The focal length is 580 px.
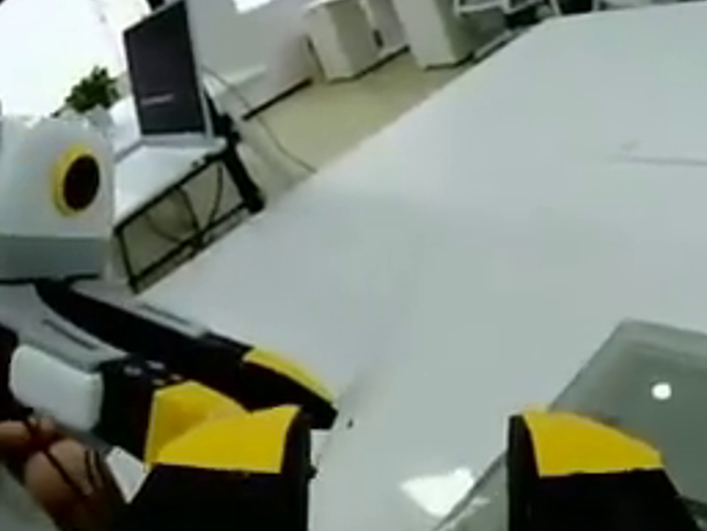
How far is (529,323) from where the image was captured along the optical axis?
448 mm

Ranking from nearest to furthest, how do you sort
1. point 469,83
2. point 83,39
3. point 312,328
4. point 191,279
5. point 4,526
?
point 4,526, point 312,328, point 191,279, point 469,83, point 83,39

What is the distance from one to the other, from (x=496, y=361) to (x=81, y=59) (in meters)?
4.85

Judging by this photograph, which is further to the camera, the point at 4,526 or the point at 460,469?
the point at 460,469

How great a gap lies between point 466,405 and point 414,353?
8.6 cm

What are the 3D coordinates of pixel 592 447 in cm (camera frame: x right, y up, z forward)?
(4.1, -3.4, 9.4)

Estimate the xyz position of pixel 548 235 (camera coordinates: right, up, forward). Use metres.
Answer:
(0.186, 0.026, 0.534)

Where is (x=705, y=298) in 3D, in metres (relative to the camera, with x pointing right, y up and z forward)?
(0.257, -0.035, 0.375)

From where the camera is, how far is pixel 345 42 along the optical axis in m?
4.82

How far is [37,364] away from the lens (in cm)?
16.4

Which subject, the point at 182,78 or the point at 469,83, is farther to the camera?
the point at 469,83

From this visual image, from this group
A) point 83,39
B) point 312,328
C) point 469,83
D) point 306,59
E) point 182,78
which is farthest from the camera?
point 306,59

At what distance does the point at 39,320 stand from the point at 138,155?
0.99 meters

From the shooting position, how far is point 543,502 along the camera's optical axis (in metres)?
0.08

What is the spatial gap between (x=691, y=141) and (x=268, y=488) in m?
0.62

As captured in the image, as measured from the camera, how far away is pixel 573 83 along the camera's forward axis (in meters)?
0.82

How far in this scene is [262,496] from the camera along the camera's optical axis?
8.4 centimetres

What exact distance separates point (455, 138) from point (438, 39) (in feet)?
11.04

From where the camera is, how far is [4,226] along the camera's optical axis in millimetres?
186

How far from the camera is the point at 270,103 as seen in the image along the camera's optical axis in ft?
17.34

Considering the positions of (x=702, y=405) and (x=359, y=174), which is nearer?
(x=702, y=405)

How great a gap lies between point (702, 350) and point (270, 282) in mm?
492

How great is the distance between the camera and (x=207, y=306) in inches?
27.70
